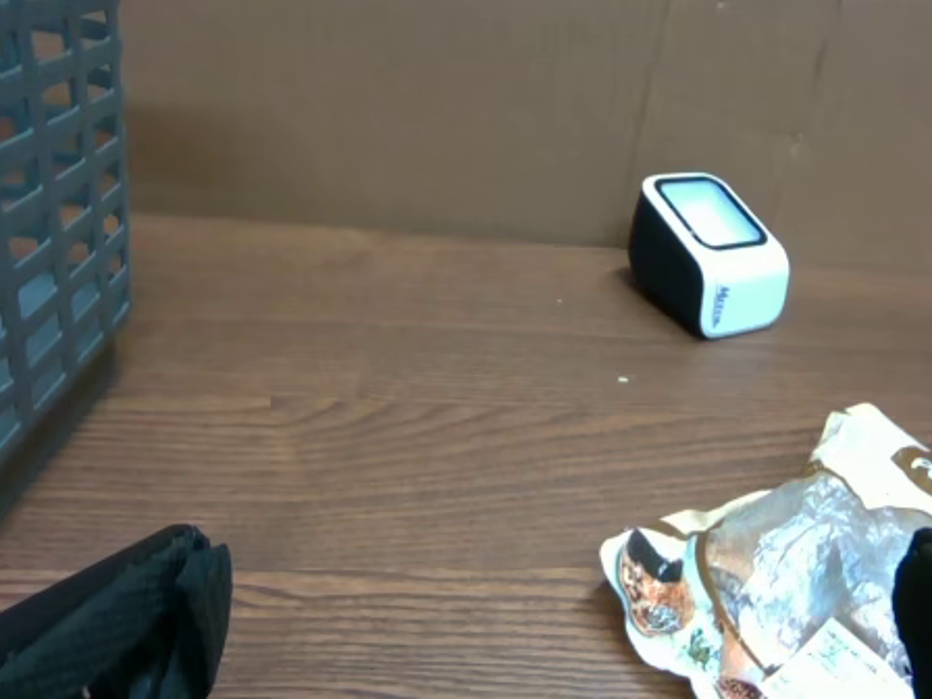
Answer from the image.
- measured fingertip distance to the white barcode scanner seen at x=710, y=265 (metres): 0.420
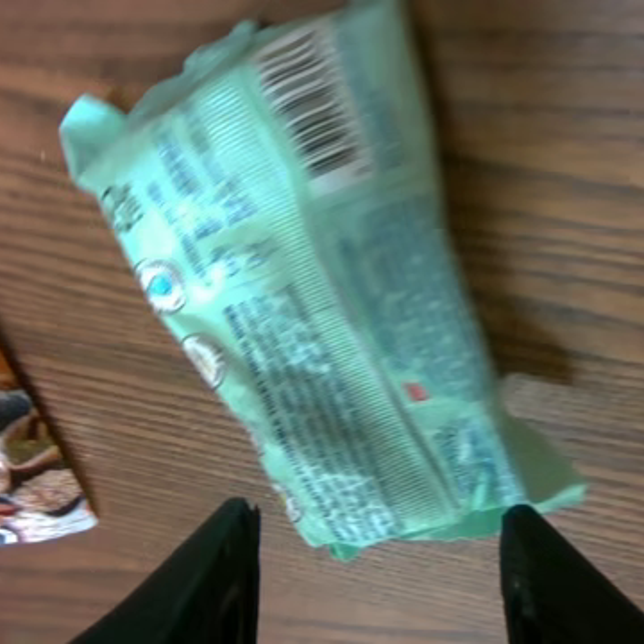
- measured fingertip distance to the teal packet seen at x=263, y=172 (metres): 0.068
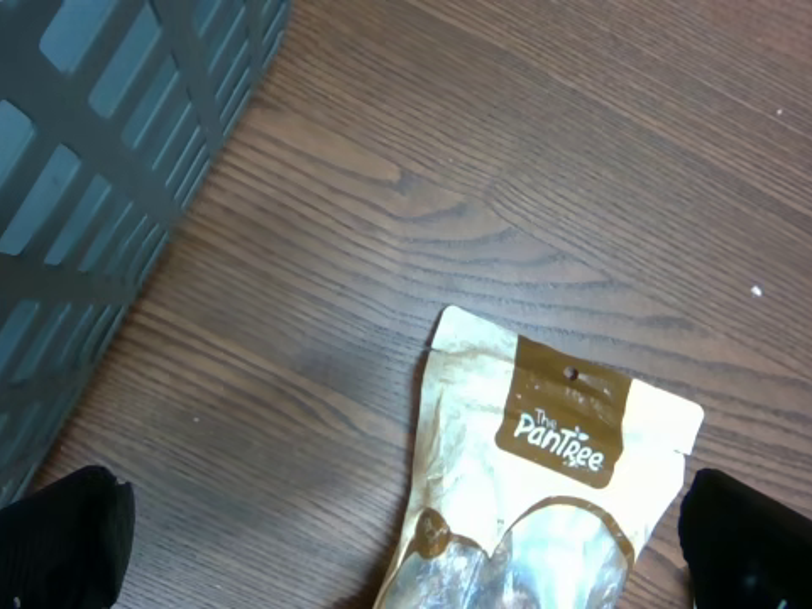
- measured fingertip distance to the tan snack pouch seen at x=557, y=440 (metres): 0.204
